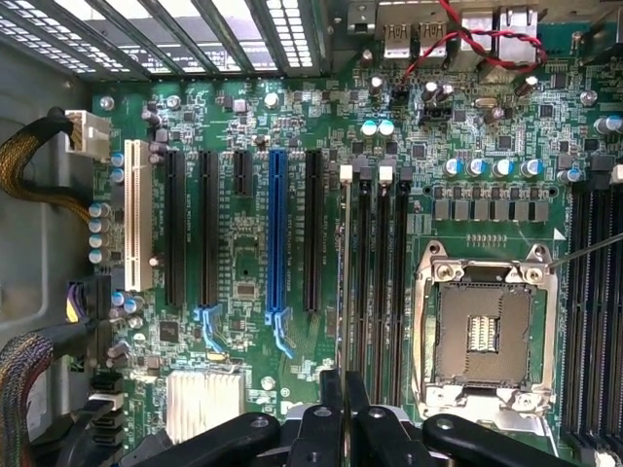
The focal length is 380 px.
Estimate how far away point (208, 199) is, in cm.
21.6
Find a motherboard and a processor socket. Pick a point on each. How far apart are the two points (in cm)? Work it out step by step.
Motherboard: pixel (244, 126), depth: about 22.2 cm
Processor socket: pixel (484, 332), depth: about 21.3 cm
Gap across the image: about 17.9 cm
Depth gap = 22.2 - 21.3 = 0.9 cm
Straight-line distance = sqrt(gap across the image^2 + depth gap^2) = sqrt(17.9^2 + 0.9^2) = 17.9 cm
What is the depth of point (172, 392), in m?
0.222
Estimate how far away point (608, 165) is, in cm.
19.9
